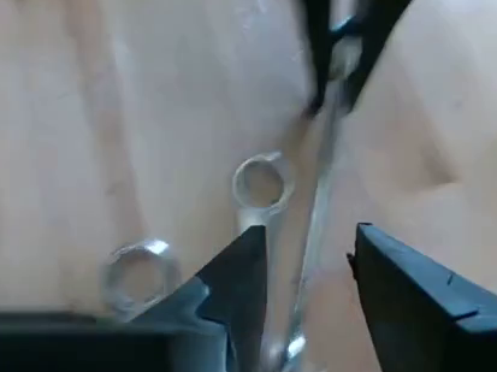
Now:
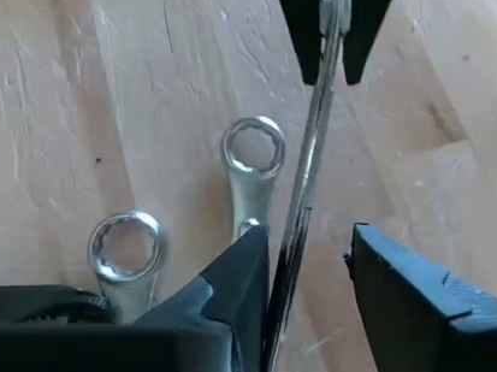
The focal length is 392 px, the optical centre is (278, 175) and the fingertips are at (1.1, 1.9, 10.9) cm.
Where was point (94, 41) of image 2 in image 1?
[114, 75]
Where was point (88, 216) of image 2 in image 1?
[100, 245]
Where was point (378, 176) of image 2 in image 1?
[375, 215]
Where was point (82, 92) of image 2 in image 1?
[99, 123]
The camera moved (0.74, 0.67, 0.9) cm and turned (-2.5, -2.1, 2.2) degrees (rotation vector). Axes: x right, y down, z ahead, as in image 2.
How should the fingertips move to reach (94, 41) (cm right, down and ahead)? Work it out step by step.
Same point in image 1: (114, 75)
Lens distortion: small
Corrected for the turn = (114, 75) rotated by (2.5, 2.1, -2.2) degrees = (125, 64)
Parallax in x = 125 − 94 = 31 px
Pixels from centre = 125 − 278 = -153 px
Depth = (focal length × move right − pixels from centre × move ahead) ÷ parallax = (392 × 0.74 − (-153) × 0.9) ÷ 31 = (290.08 − (-137.7)) ÷ 31 = 427.78 ÷ 31 = 13.8 cm
Right of the camera = (x − centre x) × depth ÷ focal length = (94 − 278) × 13.8 ÷ 392 = -6.5 cm
Down from the camera = (y − centre y) × depth ÷ focal length = (41 − 175) × 13.8 ÷ 392 = -4.7 cm
Offset = (right, down, depth) − fingertips = (-6.5, -4.7, 13.8) − (1.1, 1.9, 10.9) = (-7.6, -6.6, 2.9) cm
Between the fingers? no
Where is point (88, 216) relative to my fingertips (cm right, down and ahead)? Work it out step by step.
Same point in image 1: (100, 245)
Lens distortion: small
Corrected for the turn = (100, 245) rotated by (2.5, 2.1, -2.2) degrees = (121, 233)
Parallax in x = 121 − 88 = 33 px
Pixels from centre = 121 − 278 = -157 px
Depth = (focal length × move right − pixels from centre × move ahead) ÷ parallax = (392 × 0.74 − (-157) × 0.9) ÷ 33 = (290.08 − (-141.3)) ÷ 33 = 431.38 ÷ 33 = 13.1 cm
Right of the camera = (x − centre x) × depth ÷ focal length = (88 − 278) × 13.1 ÷ 392 = -6.3 cm
Down from the camera = (y − centre y) × depth ÷ focal length = (216 − 175) × 13.1 ÷ 392 = 1.4 cm
Offset = (right, down, depth) − fingertips = (-6.3, 1.4, 13.1) − (1.1, 1.9, 10.9) = (-7.4, -0.5, 2.2) cm
Between the fingers? no
